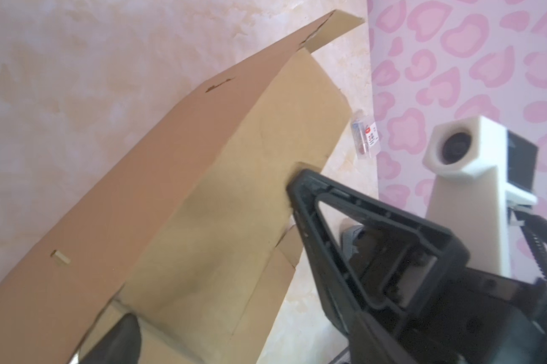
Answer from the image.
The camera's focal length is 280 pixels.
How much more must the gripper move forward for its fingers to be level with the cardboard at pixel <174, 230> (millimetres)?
Measured along the approach axis, the fingertips are short of the cardboard at pixel <174, 230> by 27 mm.
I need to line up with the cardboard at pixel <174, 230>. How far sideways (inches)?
The side offset from the fingertips to the cardboard at pixel <174, 230> works out to 1.0 in left.
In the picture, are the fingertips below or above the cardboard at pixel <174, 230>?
The fingertips appear below the cardboard at pixel <174, 230> in the picture.
